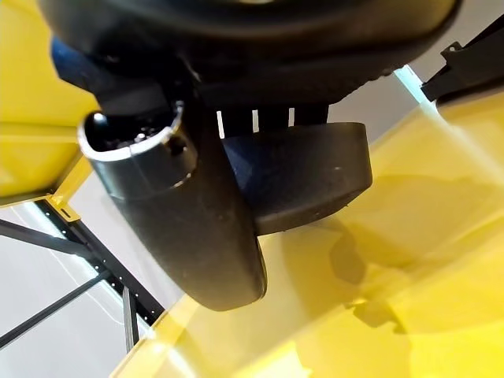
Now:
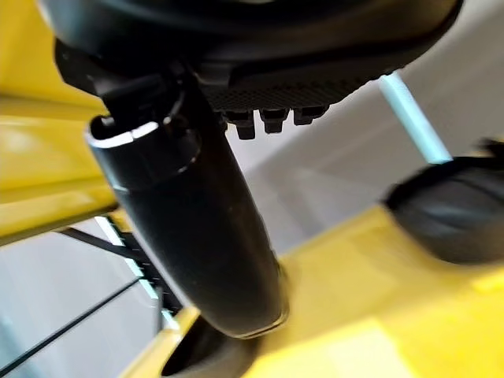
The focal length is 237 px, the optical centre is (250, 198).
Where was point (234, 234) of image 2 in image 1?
on the gripper
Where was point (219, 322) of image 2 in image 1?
on the gripper
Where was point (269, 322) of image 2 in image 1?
on the gripper
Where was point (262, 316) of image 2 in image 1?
on the gripper
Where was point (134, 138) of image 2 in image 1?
moved
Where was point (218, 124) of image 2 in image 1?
on the gripper
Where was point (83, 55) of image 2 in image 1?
on the gripper
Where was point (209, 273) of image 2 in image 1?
on the gripper
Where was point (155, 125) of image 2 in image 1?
moved
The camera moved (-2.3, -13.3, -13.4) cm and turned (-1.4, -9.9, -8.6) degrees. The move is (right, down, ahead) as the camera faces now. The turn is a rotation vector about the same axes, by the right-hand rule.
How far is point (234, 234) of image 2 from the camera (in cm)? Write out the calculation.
Same point in image 1: it moves with the camera, so can't triangulate
Depth: about 6.8 cm
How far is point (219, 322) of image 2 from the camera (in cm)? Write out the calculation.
Same point in image 1: it moves with the camera, so can't triangulate
Depth: about 8.4 cm
